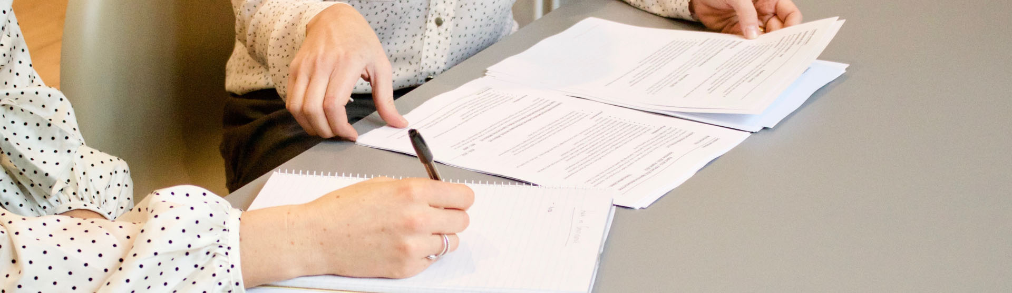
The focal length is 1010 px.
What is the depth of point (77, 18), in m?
0.87
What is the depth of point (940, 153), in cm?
70.6
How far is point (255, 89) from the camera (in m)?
1.00
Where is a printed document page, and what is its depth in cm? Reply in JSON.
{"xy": [561, 139], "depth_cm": 75.8}
